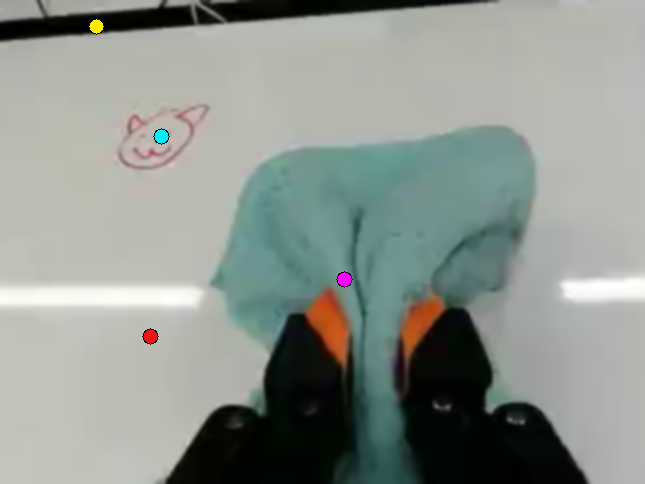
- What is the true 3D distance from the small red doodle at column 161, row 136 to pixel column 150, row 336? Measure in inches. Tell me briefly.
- Straight line: 6.9 in.
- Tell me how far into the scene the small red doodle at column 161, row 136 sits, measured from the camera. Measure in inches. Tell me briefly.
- Depth: 16.2 in.
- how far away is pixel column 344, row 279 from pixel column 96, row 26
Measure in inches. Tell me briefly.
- Roughly 19.4 in.
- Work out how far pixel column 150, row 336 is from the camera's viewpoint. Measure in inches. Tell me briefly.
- That's 12.7 in.
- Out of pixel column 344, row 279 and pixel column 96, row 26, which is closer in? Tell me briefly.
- Pixel column 344, row 279 is in front.
